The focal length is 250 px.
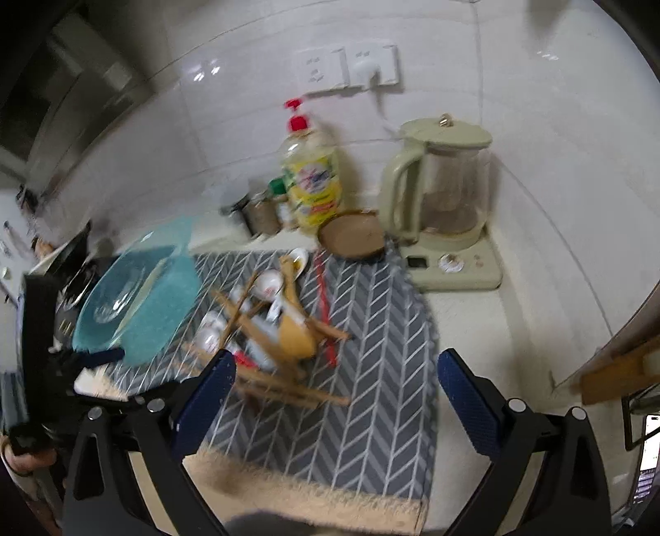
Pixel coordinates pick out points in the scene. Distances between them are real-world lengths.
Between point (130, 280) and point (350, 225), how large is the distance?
22.12 inches

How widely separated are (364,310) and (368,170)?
0.28 meters

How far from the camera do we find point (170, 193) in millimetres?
553

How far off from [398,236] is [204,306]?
0.35 meters

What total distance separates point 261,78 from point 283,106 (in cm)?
7.4

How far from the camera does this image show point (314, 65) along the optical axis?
1.028ft

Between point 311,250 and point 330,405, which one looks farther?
point 311,250

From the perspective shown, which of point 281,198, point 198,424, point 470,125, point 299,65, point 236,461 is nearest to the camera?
point 198,424

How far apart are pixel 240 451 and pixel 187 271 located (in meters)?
0.38

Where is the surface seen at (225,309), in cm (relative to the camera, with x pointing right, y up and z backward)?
(-18.9, -4.9, -40.0)

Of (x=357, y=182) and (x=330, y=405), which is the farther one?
(x=357, y=182)

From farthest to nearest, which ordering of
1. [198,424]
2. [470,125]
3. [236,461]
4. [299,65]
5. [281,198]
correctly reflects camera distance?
[281,198] > [299,65] > [470,125] > [236,461] > [198,424]

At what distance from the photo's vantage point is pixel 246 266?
0.46 metres

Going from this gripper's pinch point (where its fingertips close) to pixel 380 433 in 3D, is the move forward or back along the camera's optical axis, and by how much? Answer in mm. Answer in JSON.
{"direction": "forward", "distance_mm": 109}

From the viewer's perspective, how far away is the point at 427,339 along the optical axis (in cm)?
30.3

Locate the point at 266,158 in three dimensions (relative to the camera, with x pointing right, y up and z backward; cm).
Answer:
(-14.6, 25.5, -46.8)

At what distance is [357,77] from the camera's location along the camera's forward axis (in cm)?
32.2

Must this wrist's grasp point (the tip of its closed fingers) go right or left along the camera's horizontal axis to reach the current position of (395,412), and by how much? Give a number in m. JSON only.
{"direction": "right", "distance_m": 0.064}

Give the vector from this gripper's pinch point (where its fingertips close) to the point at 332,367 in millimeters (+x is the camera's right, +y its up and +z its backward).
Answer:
(-7, -71, -176)

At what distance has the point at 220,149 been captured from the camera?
0.46 metres

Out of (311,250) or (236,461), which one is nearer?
(236,461)

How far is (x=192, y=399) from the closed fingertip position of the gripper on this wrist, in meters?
0.08

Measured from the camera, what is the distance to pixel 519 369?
0.25 m

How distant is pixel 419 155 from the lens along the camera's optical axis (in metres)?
0.27

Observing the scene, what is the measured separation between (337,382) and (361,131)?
41.6cm

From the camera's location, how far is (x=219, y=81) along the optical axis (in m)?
0.34

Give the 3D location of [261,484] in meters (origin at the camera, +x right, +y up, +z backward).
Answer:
(-0.086, -0.230, -0.208)
